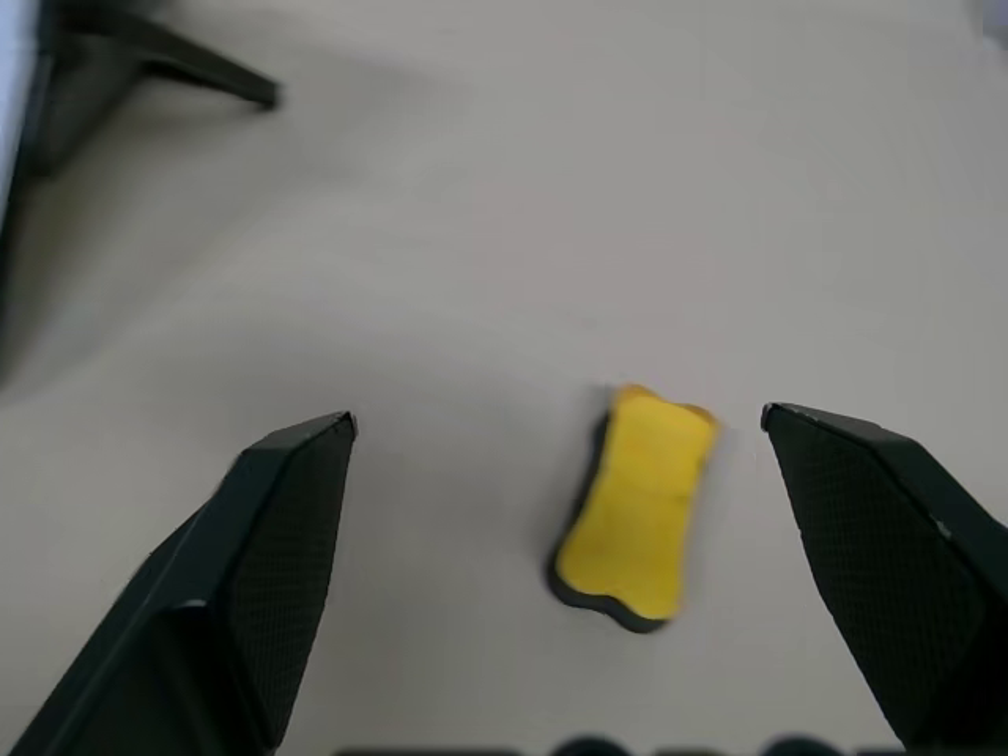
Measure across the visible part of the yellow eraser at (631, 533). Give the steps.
Physical span ≈ 7.1 cm
Edges: (602, 613), (679, 403)
Apparent span = √((679 − 602)² + (613 − 403)²) = 224 px
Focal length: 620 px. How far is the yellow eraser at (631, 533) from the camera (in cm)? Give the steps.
Distance from the camera = focal length × physical span ÷ apparent span = 620 × 7.1 ÷ 224 = 19.7 cm
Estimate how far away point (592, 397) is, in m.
0.220
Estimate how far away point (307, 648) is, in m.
0.079
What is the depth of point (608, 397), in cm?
22.1
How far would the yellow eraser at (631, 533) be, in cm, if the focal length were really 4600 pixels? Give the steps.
Distance from the camera = focal length × physical span ÷ apparent span = 4600 × 7.1 ÷ 224 = 145.8 cm
